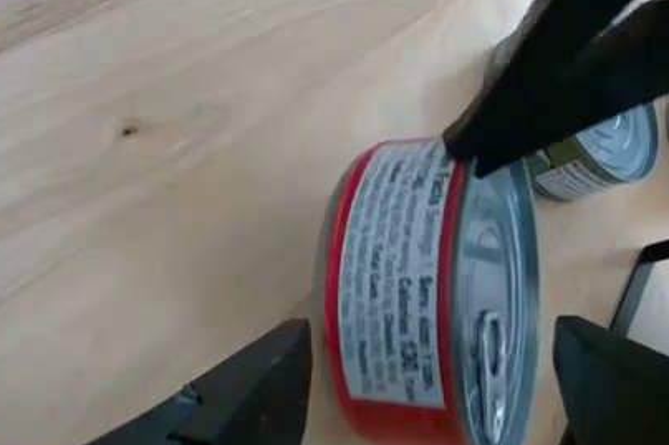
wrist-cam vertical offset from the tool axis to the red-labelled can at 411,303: Up 1.0 cm
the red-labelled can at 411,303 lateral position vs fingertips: Left 0.4 cm
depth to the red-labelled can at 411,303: 10.6 cm
